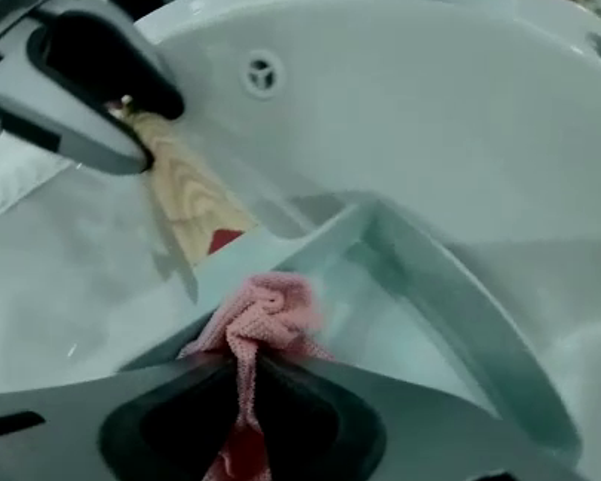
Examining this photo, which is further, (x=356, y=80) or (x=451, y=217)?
(x=451, y=217)

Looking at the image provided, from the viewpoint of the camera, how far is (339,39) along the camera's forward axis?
78 mm

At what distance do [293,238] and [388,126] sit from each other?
0.304 ft

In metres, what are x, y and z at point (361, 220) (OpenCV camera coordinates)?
(0.035, -0.011, 0.131)

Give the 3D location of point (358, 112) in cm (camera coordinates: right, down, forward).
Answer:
(2.9, -6.0, 10.0)

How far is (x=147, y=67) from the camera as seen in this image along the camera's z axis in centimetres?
9.8

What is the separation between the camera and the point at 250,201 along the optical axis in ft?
0.556

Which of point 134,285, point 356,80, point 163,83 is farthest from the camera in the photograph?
point 134,285

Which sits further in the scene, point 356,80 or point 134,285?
point 134,285

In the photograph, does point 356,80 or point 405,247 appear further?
point 405,247

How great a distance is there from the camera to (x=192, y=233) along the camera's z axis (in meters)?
0.099

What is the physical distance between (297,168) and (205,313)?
10.1cm

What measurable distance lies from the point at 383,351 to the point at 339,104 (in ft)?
0.426

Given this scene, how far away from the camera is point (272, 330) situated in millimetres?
103

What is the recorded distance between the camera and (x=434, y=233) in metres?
0.124

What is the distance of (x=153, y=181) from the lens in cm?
10.4

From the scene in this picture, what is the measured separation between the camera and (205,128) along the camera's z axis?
143mm

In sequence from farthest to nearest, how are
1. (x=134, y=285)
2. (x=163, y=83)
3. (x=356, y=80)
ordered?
(x=134, y=285) > (x=163, y=83) > (x=356, y=80)

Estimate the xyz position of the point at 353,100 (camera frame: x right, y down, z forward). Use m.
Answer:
(0.027, -0.065, 0.097)

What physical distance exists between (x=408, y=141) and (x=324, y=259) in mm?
75

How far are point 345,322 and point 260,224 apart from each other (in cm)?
7.2

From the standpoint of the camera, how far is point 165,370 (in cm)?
6.8

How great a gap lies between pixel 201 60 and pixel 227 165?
0.076 meters
